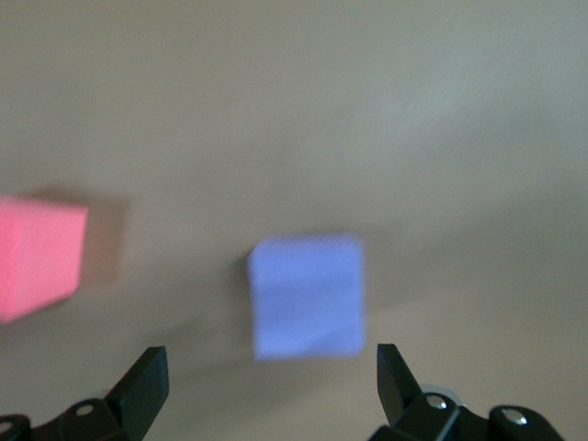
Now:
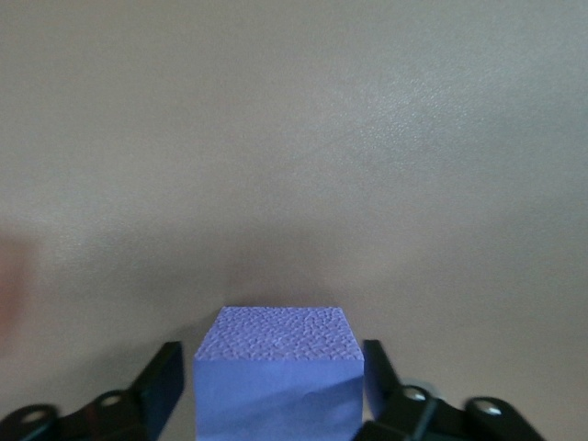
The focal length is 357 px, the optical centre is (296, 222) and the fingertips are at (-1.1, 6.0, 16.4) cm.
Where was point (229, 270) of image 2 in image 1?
[268, 211]
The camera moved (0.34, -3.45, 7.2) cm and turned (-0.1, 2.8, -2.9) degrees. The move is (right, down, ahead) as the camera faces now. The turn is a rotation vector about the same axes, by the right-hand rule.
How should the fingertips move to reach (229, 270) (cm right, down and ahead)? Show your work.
Match in image 1: (268, 211)
Lens distortion: small
Without the rotation = (268, 211) rotated by (0.1, -2.8, 2.9) degrees = (251, 208)
Parallax in y = 208 − 270 = -62 px
Pixels from centre = 208 − 222 = -14 px
Depth = (focal length × move down − pixels from centre × move ahead) / parallax = (357 × (-3.45) − (-14) × 7.2) / (-62) = (-1231.65 − (-100.8)) / (-62) = -1130.85 / (-62) = 18.2 cm
Right of the camera = (x − centre x) × depth / focal length = (229 − 296) × 18.2 / 357 = -3.4 cm
Down from the camera = (y − centre y) × depth / focal length = (270 − 222) × 18.2 / 357 = 2.4 cm
Offset = (right, down, depth) − fingertips = (-3.4, 2.4, 18.2) − (-1.1, 6.0, 16.4) = (-2.3, -3.6, 1.8) cm
Between the fingers? no
